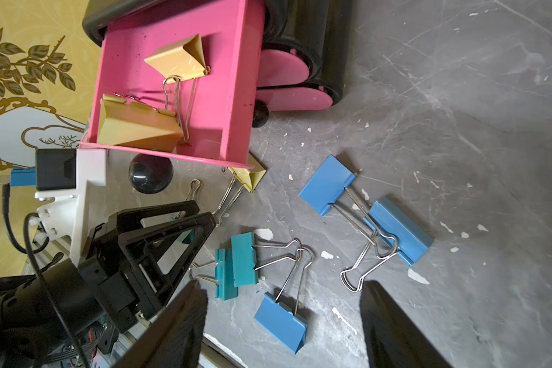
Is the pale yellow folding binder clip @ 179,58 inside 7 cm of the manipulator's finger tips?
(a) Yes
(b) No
b
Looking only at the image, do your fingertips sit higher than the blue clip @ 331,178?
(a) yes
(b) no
b
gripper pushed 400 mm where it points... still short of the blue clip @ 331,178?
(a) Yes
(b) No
b
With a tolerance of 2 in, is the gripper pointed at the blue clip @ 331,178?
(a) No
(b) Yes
a
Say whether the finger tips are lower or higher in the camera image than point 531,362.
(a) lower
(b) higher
b
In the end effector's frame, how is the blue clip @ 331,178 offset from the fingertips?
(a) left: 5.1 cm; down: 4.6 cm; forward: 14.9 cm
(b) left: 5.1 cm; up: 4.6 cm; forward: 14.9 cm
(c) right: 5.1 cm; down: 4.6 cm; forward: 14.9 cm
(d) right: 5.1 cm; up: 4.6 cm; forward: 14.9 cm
c
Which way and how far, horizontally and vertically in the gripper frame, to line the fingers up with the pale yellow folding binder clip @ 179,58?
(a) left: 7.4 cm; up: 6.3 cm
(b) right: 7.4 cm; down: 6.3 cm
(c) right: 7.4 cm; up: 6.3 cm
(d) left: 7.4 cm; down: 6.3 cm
a
